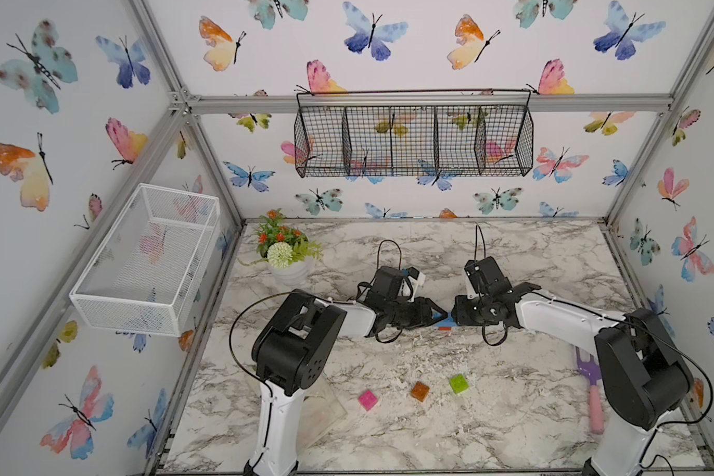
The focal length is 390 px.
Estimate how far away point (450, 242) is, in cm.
118.7
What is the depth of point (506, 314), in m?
0.701
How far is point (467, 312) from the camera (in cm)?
86.0
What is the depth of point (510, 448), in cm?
82.3
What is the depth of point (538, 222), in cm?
123.9
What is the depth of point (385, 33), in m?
0.851
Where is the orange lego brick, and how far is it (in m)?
(419, 391), 0.875 m
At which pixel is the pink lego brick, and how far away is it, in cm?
(368, 400), 86.3 cm
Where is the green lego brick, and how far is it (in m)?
(459, 384), 0.891 m
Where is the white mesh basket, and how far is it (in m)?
(156, 252), 0.894 m
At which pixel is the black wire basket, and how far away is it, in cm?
(411, 132), 99.1 cm
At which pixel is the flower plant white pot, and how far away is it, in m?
(287, 251), 0.939 m
